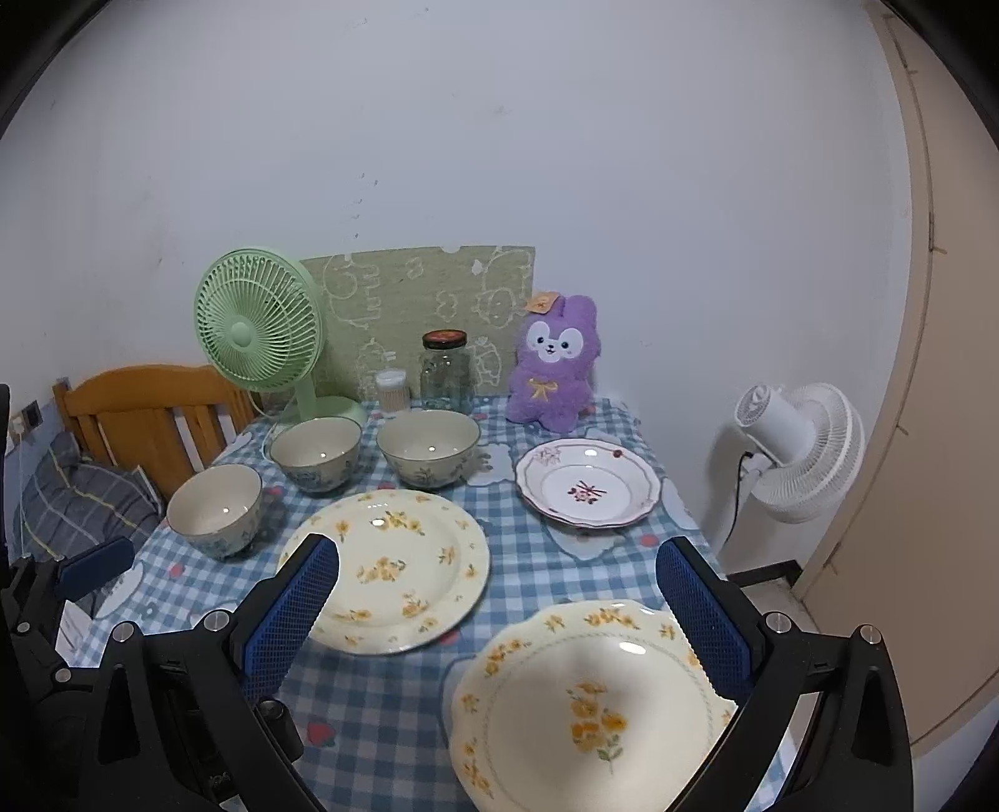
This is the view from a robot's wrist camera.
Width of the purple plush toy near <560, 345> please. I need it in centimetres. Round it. roughly 12 cm
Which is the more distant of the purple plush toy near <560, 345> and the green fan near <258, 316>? I'd go with the purple plush toy.
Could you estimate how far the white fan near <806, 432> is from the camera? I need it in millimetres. The camera is 538 mm from the white fan near <806, 432>.
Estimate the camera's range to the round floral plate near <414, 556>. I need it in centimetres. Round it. Estimated at 37 cm.
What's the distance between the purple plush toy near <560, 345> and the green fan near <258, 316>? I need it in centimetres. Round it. I get 44 cm.
